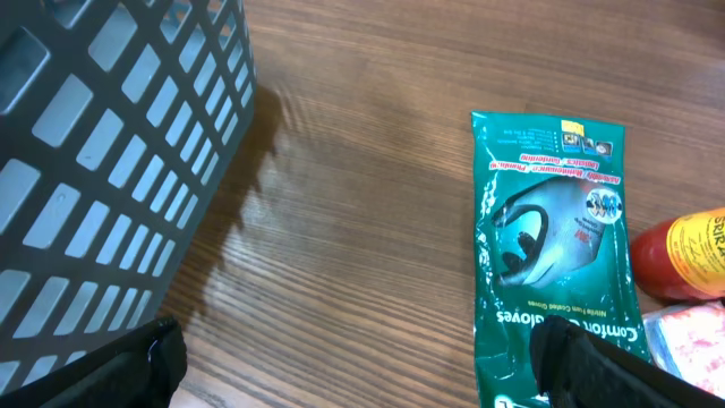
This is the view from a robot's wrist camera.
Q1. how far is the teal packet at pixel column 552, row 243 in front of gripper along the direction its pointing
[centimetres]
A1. About 18.4 centimetres.

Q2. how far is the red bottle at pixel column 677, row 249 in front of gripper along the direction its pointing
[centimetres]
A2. About 15.1 centimetres.

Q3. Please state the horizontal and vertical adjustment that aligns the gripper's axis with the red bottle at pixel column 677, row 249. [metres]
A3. Right by 0.227 metres, down by 0.072 metres.

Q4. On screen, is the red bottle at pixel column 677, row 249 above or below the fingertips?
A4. Above.

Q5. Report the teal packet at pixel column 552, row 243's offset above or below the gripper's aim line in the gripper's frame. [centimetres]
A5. Down by 8.7 centimetres.

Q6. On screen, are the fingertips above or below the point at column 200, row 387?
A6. Above.

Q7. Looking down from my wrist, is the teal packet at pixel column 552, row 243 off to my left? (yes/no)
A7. No.

